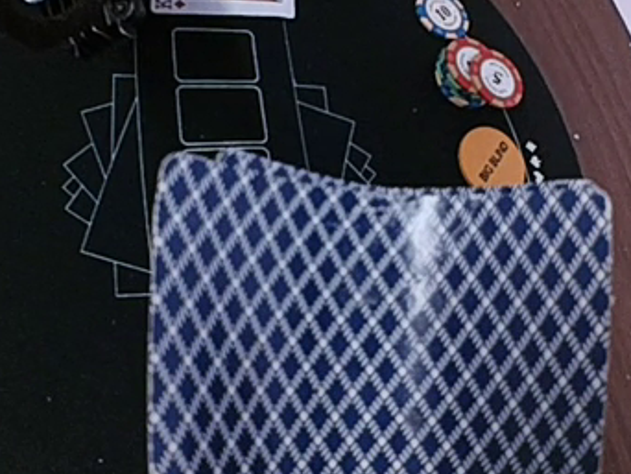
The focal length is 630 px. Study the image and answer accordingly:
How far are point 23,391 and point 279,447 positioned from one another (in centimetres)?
22.0

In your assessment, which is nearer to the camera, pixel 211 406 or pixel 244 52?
pixel 211 406

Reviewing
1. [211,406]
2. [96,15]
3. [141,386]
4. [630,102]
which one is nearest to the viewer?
[211,406]

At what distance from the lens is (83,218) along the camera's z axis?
27.4 centimetres

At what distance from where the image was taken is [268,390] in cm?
6.7

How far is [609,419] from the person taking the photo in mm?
358

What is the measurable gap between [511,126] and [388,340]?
13.77 inches

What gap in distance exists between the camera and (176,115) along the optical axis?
0.999 feet

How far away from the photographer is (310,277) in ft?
0.226

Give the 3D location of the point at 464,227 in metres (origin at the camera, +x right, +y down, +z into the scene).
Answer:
(0.017, -0.001, 0.069)

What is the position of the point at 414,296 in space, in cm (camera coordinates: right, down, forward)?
(1.1, 0.7, 6.9)

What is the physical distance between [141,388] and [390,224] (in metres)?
0.223

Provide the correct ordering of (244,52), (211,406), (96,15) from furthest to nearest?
(244,52) > (96,15) > (211,406)

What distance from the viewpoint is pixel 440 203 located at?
0.069 meters

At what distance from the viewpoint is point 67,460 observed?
0.243 m

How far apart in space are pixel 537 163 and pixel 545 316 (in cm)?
34.4

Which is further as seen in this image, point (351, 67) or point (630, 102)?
point (630, 102)

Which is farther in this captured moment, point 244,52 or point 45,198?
point 244,52

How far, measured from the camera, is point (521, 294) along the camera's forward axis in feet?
0.225

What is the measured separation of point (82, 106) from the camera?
28.7cm

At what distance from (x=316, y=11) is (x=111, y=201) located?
167 millimetres

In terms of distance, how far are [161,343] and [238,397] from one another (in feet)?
0.033

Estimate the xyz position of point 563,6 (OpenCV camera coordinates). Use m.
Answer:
(0.198, -0.187, 0.455)
